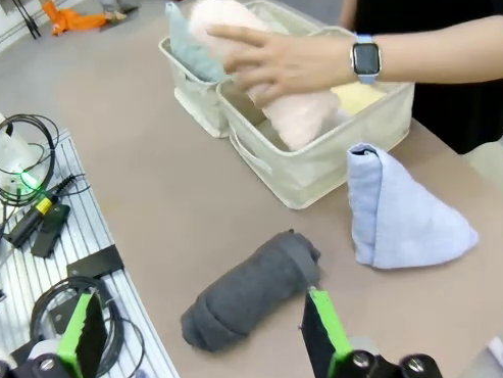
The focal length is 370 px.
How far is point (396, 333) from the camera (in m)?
0.436
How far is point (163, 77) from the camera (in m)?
0.894
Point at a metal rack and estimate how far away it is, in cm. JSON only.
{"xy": [91, 220], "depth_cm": 88.5}
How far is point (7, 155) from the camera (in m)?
0.905
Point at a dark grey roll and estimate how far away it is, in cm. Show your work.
Location: (254, 290)
Opposite edges: (186, 341), (314, 247)
Size in the image = sqrt((314 - 186)^2 + (341 - 247)^2) = 159 px
Real size ≈ 21.5 cm
Distance from the camera = focal length * real size / size in the image = 370 * 21.5 / 159 = 50.0 cm
